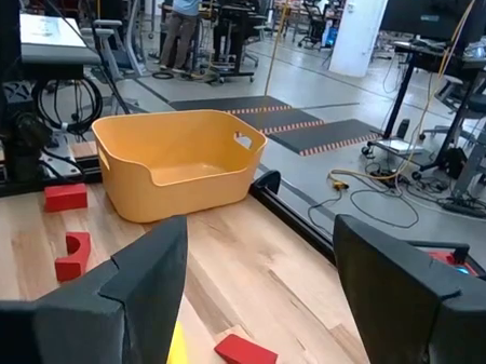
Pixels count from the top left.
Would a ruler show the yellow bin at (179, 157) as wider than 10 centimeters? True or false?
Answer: True.
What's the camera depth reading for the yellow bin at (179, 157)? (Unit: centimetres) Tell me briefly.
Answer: 70.9 centimeters from the camera.
